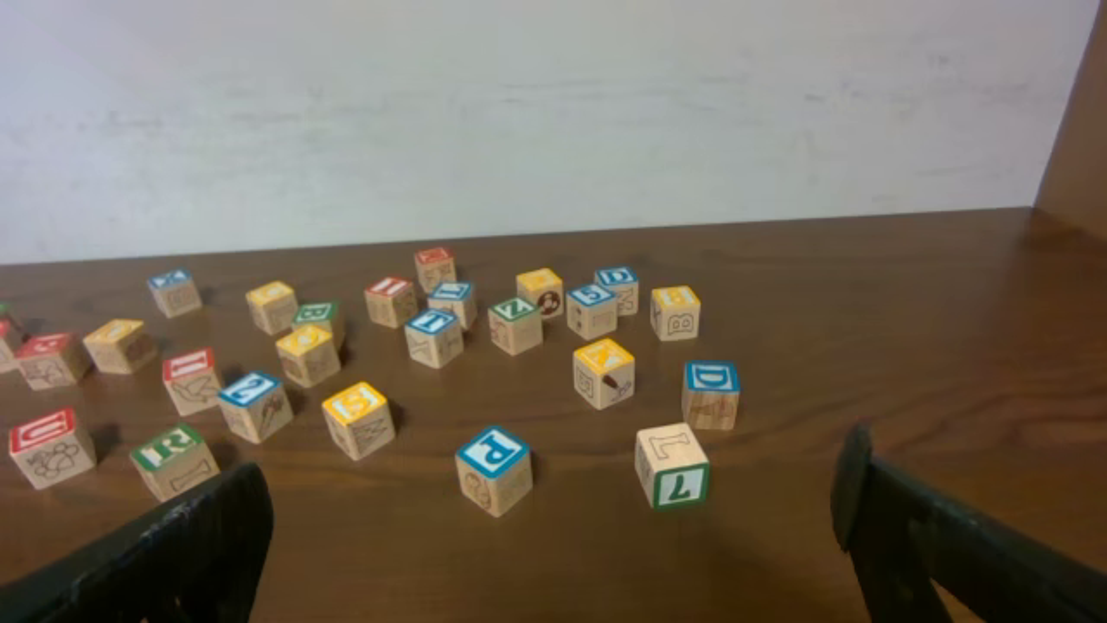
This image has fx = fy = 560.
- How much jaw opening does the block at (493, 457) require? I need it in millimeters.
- 44 millimetres
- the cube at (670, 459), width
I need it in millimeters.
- 39 millimetres
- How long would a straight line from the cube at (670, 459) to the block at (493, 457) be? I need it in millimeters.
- 92 millimetres
